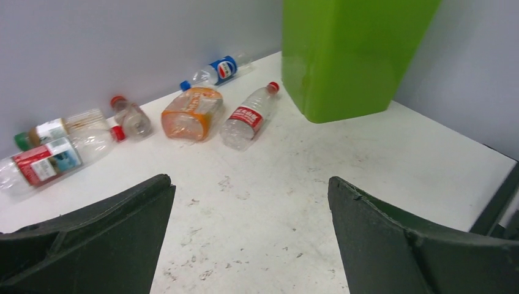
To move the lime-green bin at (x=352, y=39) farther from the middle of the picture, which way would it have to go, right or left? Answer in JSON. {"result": "right"}
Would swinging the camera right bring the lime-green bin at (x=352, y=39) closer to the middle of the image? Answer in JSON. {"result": "yes"}
